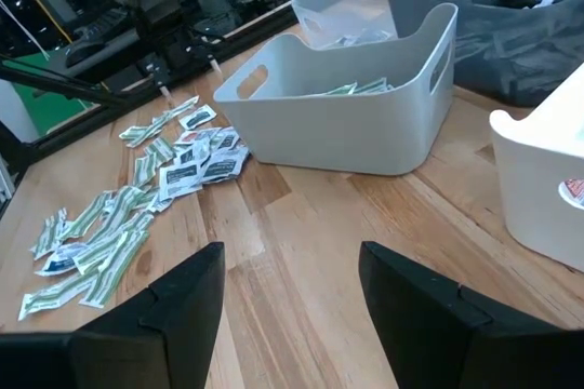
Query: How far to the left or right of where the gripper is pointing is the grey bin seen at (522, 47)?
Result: Right 226 millimetres
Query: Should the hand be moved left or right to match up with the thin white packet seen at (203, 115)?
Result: Left
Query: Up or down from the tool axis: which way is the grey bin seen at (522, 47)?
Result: Up
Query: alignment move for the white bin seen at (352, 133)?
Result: Right 54 millimetres and up 9 millimetres
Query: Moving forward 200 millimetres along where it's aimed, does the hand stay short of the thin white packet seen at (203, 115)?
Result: Yep
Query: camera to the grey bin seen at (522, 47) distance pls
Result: 314 millimetres
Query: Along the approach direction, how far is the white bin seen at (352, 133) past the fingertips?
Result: 157 millimetres
